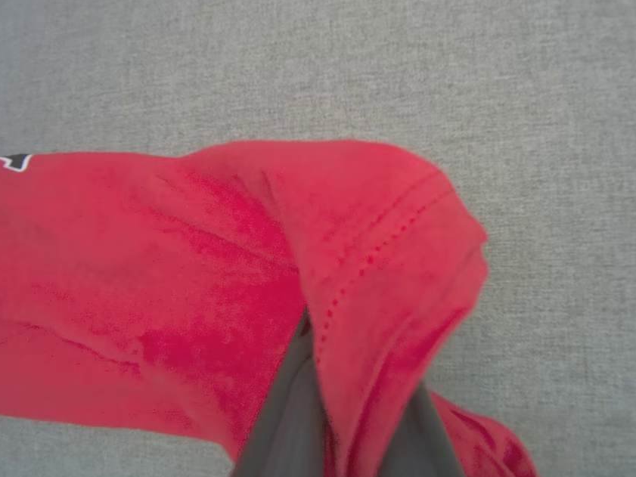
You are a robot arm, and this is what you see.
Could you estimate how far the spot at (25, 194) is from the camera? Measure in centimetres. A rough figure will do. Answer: 18
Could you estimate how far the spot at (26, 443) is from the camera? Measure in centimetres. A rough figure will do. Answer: 19
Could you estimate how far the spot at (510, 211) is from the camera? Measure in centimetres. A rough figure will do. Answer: 14
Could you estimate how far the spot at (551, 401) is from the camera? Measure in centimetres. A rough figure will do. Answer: 13
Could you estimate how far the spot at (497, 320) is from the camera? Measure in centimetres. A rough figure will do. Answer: 13
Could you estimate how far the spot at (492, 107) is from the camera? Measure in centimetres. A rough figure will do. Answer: 14
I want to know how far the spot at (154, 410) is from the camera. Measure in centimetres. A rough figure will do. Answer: 17
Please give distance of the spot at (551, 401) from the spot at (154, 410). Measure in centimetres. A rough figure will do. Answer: 16
